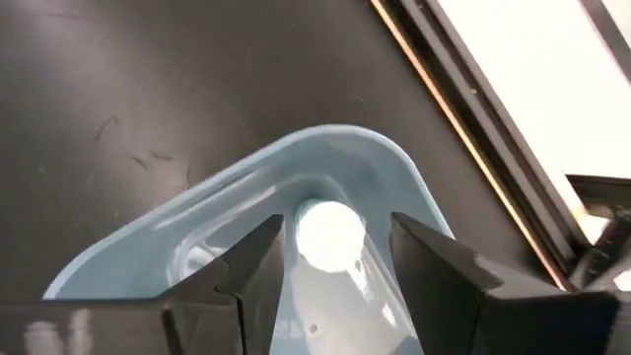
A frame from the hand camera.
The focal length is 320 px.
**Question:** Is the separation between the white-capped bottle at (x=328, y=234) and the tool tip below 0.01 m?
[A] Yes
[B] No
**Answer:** B

